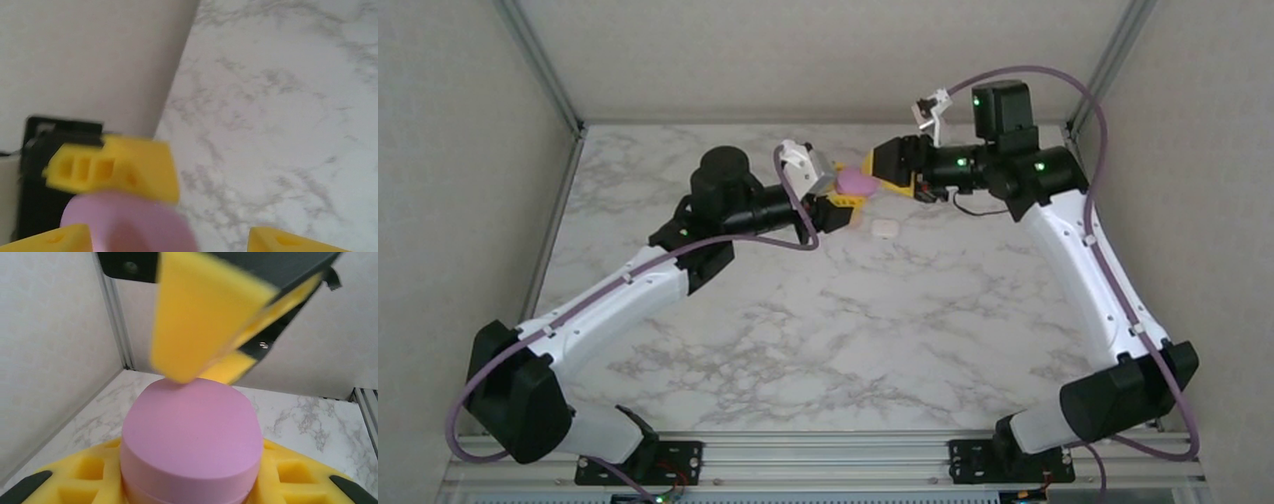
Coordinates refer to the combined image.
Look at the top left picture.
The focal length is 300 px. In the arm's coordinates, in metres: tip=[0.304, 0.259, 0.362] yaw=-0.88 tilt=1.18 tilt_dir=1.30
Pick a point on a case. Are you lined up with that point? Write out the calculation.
Case: pixel (130, 251)
Going straight down, the gripper lands at: (169, 237)
Gap right in the picture ≈ -0.013 m
Gap up in the picture ≈ -0.003 m
Picture right, in the arm's axes = (cos(yaw), sin(yaw)) = (cos(-0.88), sin(-0.88)) = (0.637, -0.771)
Picture up, in the arm's axes = (-sin(yaw), cos(yaw)) = (0.771, 0.637)
Move = gap right × picture right + gap up × picture up = -0.013 × (0.637, -0.771) + (-0.003) × (0.771, 0.637) = (-0.011, 0.008) m
Goal = tip + move = (0.304, 0.259) + (-0.011, 0.008) = (0.293, 0.267) m
Distance to move = √((-0.011)² + 0.008²) = 0.014 m
Lined up (within 0.02 m)? 0.014 < 0.02, so yes
